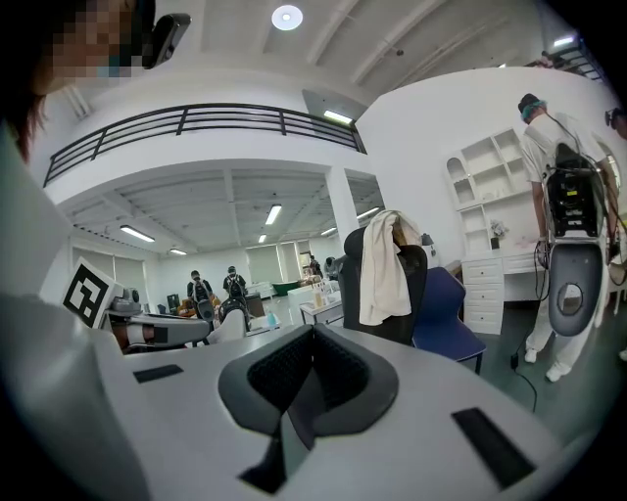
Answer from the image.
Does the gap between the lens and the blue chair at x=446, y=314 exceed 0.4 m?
Yep

